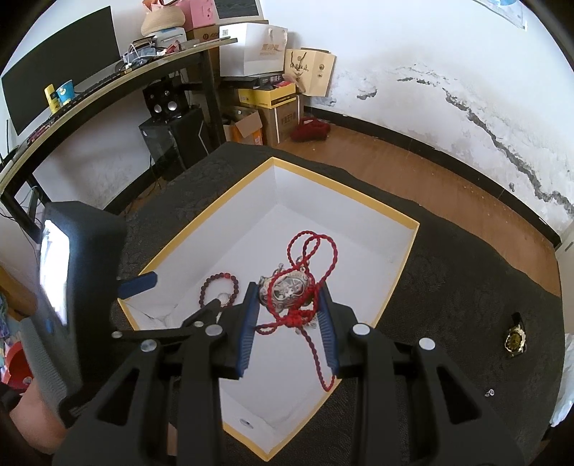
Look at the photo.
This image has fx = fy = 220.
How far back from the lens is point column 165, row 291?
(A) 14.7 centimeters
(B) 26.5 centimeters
B
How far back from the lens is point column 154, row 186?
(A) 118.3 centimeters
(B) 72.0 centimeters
A
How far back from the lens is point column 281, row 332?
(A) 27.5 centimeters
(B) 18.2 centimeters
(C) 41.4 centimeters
A
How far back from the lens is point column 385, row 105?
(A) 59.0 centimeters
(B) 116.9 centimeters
B
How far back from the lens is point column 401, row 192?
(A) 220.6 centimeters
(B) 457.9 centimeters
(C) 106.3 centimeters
C
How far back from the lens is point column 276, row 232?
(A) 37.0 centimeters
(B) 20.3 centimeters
A
